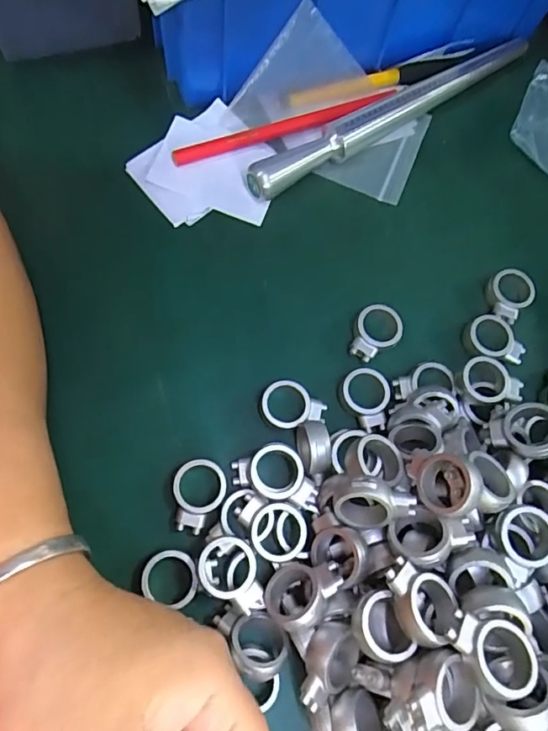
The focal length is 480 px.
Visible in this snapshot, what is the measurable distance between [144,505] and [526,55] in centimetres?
38.9

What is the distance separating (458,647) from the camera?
18.2 cm

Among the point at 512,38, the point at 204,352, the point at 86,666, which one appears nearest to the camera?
the point at 86,666

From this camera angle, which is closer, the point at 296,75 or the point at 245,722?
the point at 245,722

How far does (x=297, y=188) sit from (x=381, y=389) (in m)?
0.135

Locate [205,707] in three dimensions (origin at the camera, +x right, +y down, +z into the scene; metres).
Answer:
(-0.022, 0.109, 0.152)

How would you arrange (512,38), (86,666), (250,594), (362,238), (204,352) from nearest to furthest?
(86,666) → (250,594) → (204,352) → (362,238) → (512,38)

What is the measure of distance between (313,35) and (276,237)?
11.7cm

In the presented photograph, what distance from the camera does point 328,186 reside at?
0.305m

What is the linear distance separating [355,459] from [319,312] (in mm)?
97

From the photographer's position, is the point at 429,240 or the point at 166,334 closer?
the point at 166,334

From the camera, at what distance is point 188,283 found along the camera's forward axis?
0.284m

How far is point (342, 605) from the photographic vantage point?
0.208 metres

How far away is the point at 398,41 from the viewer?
0.321 metres

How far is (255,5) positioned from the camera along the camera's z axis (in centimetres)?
25.5

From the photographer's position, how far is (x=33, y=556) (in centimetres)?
15.9

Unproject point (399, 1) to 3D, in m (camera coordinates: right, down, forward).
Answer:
(0.074, -0.216, 0.291)

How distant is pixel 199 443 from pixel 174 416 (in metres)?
0.020

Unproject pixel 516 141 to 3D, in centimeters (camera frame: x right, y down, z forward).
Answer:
(15.8, -14.6, 32.0)

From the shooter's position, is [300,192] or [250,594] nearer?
[250,594]

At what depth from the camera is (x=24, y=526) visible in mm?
163

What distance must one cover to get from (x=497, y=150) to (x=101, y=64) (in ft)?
0.909

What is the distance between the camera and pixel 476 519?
0.214 metres
